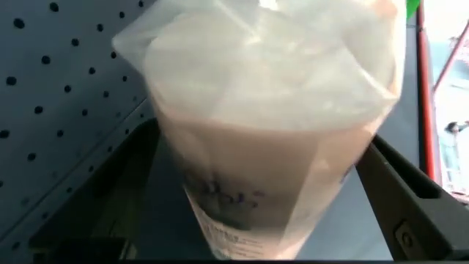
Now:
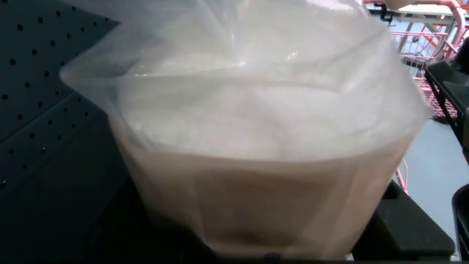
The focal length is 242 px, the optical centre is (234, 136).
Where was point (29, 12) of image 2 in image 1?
out of view
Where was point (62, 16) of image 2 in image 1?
out of view
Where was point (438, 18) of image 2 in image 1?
out of view
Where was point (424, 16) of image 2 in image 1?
out of view
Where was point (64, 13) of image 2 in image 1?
out of view
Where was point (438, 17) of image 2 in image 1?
out of view
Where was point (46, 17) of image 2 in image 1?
out of view
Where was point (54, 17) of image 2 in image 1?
out of view
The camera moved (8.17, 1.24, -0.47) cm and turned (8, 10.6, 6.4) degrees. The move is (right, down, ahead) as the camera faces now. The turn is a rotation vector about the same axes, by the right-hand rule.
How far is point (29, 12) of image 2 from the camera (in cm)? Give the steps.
In image 1: out of view, so can't triangulate
Depth by eye ≈ 27.8 cm
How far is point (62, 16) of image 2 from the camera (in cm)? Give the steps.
In image 1: out of view, so can't triangulate
Depth by eye ≈ 31.5 cm
